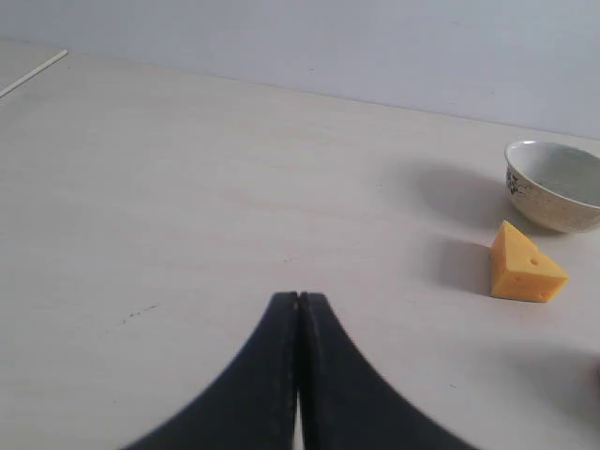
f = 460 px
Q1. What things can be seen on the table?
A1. Pale bowl, orange wedge, part of a dark object

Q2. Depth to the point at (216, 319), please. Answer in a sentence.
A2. I'd estimate 323 mm.

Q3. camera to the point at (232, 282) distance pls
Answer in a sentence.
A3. The camera is 354 mm from the point at (232, 282).

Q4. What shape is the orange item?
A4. A chunky wedge

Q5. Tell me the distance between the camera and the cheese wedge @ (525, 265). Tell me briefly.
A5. Estimated at 351 mm.

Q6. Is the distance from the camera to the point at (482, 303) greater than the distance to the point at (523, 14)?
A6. nope

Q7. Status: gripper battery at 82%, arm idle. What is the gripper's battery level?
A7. The gripper's battery is at 82%.

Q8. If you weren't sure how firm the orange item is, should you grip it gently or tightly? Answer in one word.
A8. Gently

